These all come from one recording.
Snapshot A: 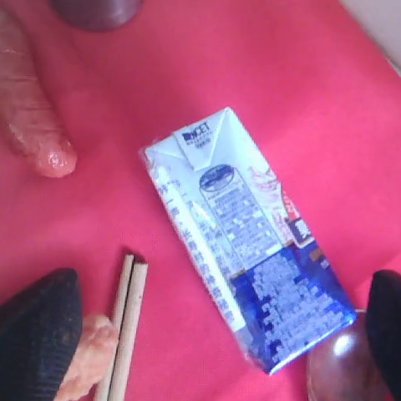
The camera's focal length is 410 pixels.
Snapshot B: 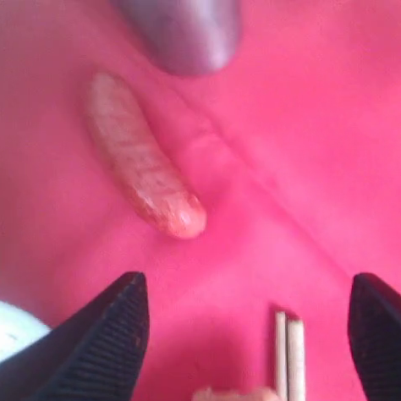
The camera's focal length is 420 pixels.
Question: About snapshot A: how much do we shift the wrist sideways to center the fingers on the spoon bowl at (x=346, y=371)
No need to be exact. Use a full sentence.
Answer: Laterally, the spoon bowl at (x=346, y=371) lies away from the gripper tips by 6 cm to the right.

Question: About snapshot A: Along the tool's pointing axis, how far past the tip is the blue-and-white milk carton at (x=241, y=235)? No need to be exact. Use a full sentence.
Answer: For the fingertips to be even with the blue-and-white milk carton at (x=241, y=235), the arm must advance 5 cm.

